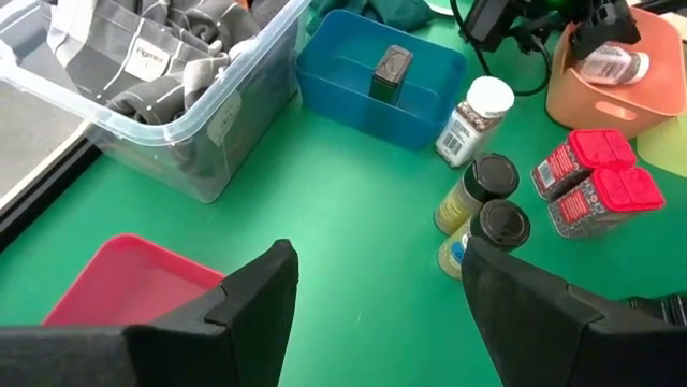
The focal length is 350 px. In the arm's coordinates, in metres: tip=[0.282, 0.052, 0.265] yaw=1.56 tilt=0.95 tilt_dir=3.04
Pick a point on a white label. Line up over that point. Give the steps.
White label: at (148, 59)
Where the gripper would land: (325, 371)
Gap right in the picture ≈ -0.161 m
Gap up in the picture ≈ 0.199 m
Picture right, in the arm's axes = (cos(yaw), sin(yaw)) = (cos(1.56), sin(1.56)) = (0.011, 1.000)
Picture up, in the arm's axes = (-sin(yaw), cos(yaw)) = (-1.000, 0.011)
Move = gap right × picture right + gap up × picture up = -0.161 × (0.011, 1.000) + 0.199 × (-1.000, 0.011) = (-0.201, -0.159) m
New position = tip + move = (0.282, 0.052) + (-0.201, -0.159) = (0.081, -0.107) m
Distance to move = √((-0.201)² + (-0.159)²) = 0.256 m
Lined up before moving (within 0.02 m)? 0.256 ≥ 0.02, so no
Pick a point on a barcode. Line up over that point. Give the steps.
Barcode: at (544, 170)
Where the gripper would land: (325, 371)
Gap right in the picture ≈ 0.252 m
Gap up in the picture ≈ 0.214 m
Picture right, in the arm's axes = (cos(yaw), sin(yaw)) = (cos(1.56), sin(1.56)) = (0.011, 1.000)
Picture up, in the arm's axes = (-sin(yaw), cos(yaw)) = (-1.000, 0.011)
Move = gap right × picture right + gap up × picture up = 0.252 × (0.011, 1.000) + 0.214 × (-1.000, 0.011) = (-0.211, 0.254) m
New position = tip + move = (0.282, 0.052) + (-0.211, 0.254) = (0.071, 0.306) m
Distance to move = √((-0.211)² + 0.254²) = 0.330 m
Lined up before moving (within 0.02 m)? 0.330 ≥ 0.02, so no
